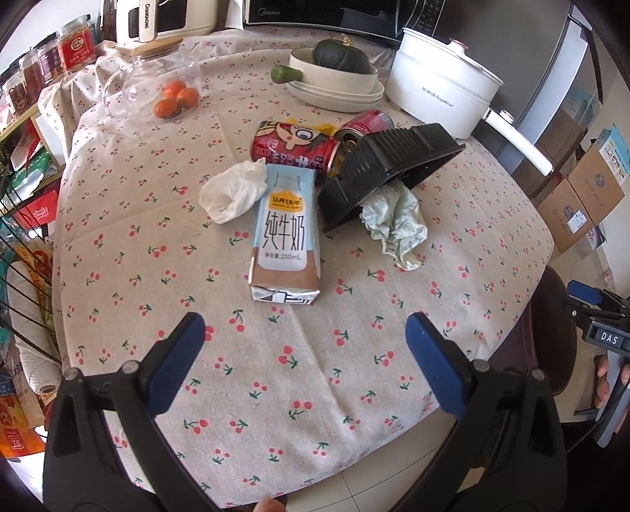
Am I right that the spot at [282, 176] is closer to the camera than the spot at [191, 128], or not? Format: JSON
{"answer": true}
I'd like the distance from the camera to the spot at [175, 74]. Answer in cm. Format: JSON
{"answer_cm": 31.3}
At what distance from the camera does the spot at [161, 78] appear? Answer in cm. Format: JSON
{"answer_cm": 30.9}
Estimate the distance between the camera and the spot at [380, 143]. Answer in cm. Format: JSON
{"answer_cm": 13.6}
